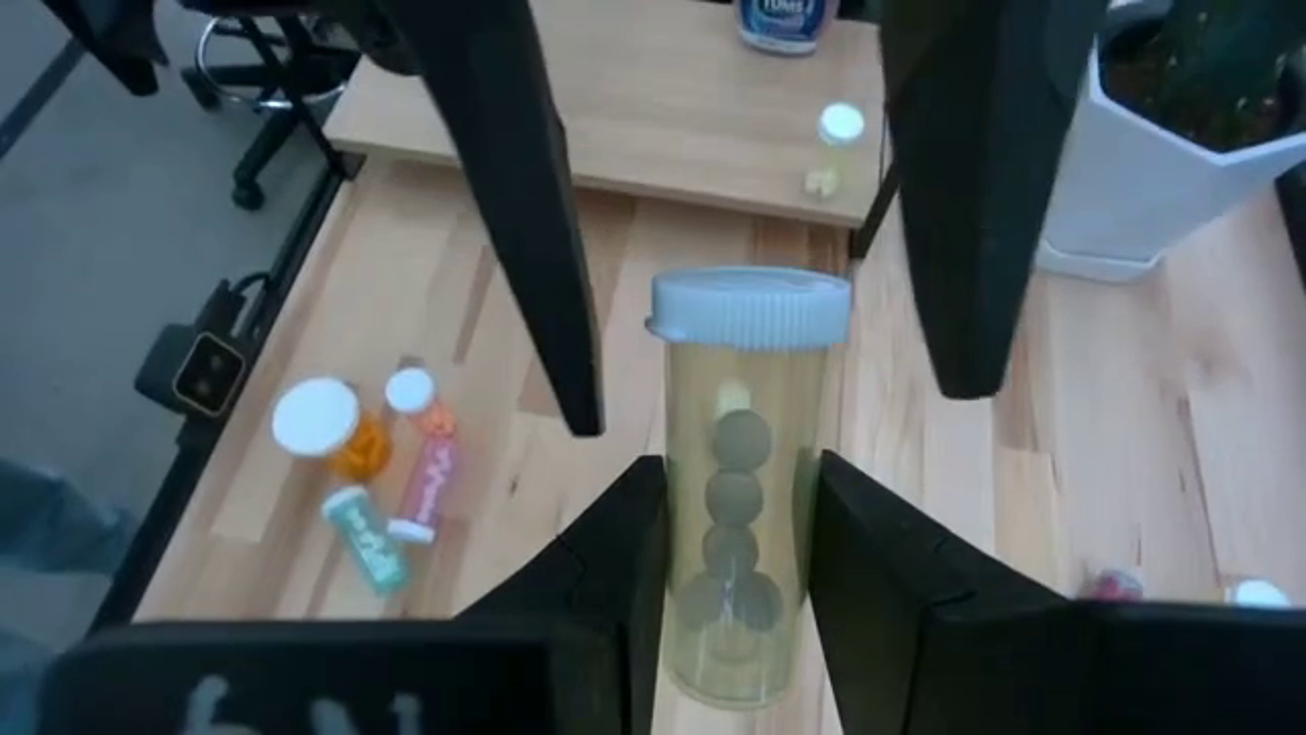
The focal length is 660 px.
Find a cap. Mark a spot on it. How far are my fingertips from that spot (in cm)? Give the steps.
Where the fingertips would meet: pixel (721, 484), depth ≈ 10.9 cm
Cap: pixel (760, 309), depth ≈ 8.0 cm
Forward = object depth - fingertip depth = 8.0 - 10.9 = -2.9 cm
Right of the fingertips ≈ 0.2 cm
Down from the fingertips ≈ -2.6 cm
Distance = sqrt(forward^2 + right^2 + down^2) = sqrt((-2.9)^2 + 0.2^2 + (-2.6)^2) = 3.9 cm
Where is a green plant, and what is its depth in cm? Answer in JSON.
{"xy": [1194, 82], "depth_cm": 36.2}
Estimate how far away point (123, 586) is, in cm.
38.6
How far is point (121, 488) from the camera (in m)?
1.213
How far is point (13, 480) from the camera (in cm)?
85.1
